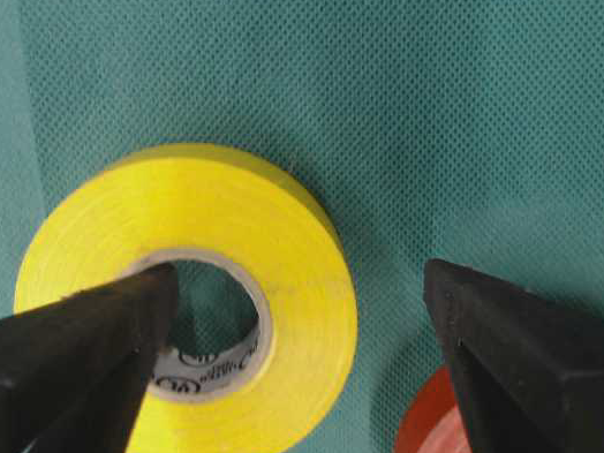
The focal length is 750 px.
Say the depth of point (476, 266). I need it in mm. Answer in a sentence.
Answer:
The camera is separated from point (476, 266) by 178 mm.
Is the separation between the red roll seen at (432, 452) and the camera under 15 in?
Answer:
Yes.
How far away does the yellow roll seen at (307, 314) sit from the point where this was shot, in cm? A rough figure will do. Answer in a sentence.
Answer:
The depth of the yellow roll seen at (307, 314) is 17 cm.
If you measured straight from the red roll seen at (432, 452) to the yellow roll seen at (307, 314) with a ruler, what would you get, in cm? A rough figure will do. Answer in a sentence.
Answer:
The distance of the red roll seen at (432, 452) from the yellow roll seen at (307, 314) is about 5 cm.
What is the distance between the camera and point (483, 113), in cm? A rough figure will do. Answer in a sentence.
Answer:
Measured from the camera, point (483, 113) is 17 cm away.
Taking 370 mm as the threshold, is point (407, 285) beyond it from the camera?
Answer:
No.
